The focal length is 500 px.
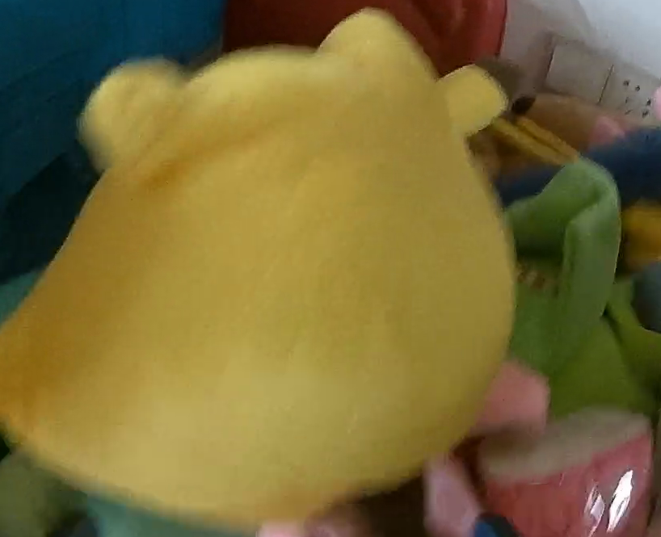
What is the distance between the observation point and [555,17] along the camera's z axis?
50.7cm

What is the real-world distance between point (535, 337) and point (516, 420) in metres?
0.052

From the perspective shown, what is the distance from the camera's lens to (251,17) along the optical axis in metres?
0.473

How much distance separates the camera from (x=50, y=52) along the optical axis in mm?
280

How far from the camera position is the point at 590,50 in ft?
1.677

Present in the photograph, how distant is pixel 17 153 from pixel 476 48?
42.9 centimetres

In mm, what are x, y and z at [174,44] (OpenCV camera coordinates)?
(-142, -225, 434)

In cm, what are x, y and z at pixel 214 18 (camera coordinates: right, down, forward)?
(-11.4, -27.7, 48.1)

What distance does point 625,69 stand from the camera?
0.504 meters

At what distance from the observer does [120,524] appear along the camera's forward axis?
149 millimetres

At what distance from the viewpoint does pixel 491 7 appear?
45.7 cm

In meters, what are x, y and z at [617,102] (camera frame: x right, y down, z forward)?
(0.358, -0.226, 0.527)

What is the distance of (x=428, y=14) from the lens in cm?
43.1

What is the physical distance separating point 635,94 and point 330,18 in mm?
379

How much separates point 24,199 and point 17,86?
8.7 cm

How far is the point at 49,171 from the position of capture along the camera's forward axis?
1.070 ft
